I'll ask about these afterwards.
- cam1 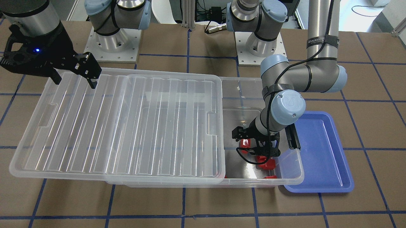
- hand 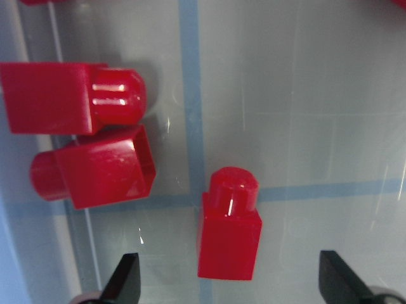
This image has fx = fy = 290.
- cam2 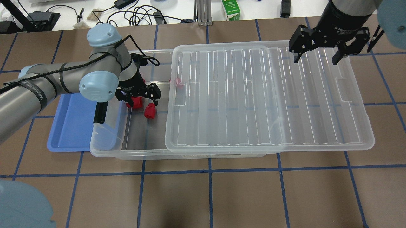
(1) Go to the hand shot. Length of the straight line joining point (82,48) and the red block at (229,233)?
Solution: approximately 0.123 meters
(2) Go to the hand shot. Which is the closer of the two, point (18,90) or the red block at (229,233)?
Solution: point (18,90)
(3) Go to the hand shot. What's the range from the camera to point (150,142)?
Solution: approximately 0.171 meters
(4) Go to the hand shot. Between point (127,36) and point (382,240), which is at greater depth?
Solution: point (382,240)
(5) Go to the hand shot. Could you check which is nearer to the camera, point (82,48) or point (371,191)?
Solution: point (82,48)
